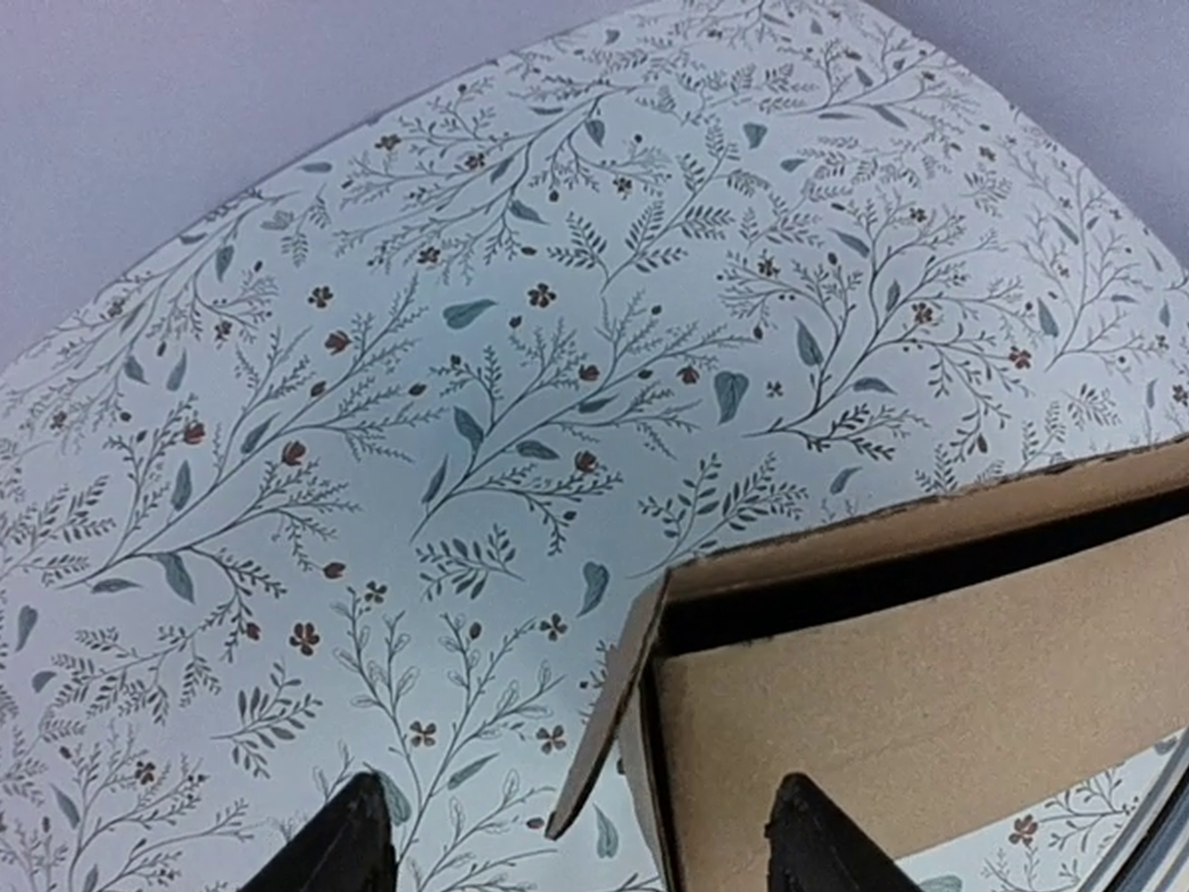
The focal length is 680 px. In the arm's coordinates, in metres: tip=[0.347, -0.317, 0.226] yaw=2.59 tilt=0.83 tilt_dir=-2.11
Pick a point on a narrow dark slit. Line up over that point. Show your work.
Narrow dark slit: at (710, 623)
Where the gripper would land: (586, 760)
Gap right in the picture: about 0.029 m
Gap up in the picture: about 0.038 m
Picture right, in the arm's axes = (cos(yaw), sin(yaw)) = (cos(2.59), sin(2.59)) = (-0.852, 0.524)
Picture up, in the arm's axes = (-sin(yaw), cos(yaw)) = (-0.524, -0.852)
Move = gap right * picture right + gap up * picture up = 0.029 * (-0.852, 0.524) + 0.038 * (-0.524, -0.852) = (-0.045, -0.017) m
Target = tip + move = (0.347, -0.317) + (-0.045, -0.017) = (0.302, -0.334) m
Length of the move = sqrt((-0.045)^2 + (-0.017)^2) = 0.048 m
Lined up before moving (within 0.02 m)? 0.048 >= 0.02, so no
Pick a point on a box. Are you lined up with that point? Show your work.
Box: at (952, 655)
Where the gripper would land: (586, 760)
Gap right in the picture: about 0.083 m
Gap up in the picture: about 0.025 m
Picture right, in the arm's axes = (cos(yaw), sin(yaw)) = (cos(2.59), sin(2.59)) = (-0.852, 0.524)
Picture up, in the arm's axes = (-sin(yaw), cos(yaw)) = (-0.524, -0.852)
Move = gap right * picture right + gap up * picture up = 0.083 * (-0.852, 0.524) + 0.025 * (-0.524, -0.852) = (-0.084, 0.022) m
Target = tip + move = (0.347, -0.317) + (-0.084, 0.022) = (0.263, -0.295) m
Length of the move = sqrt((-0.084)^2 + 0.022^2) = 0.087 m
Lined up (within 0.02 m)? 0.087 >= 0.02, so no
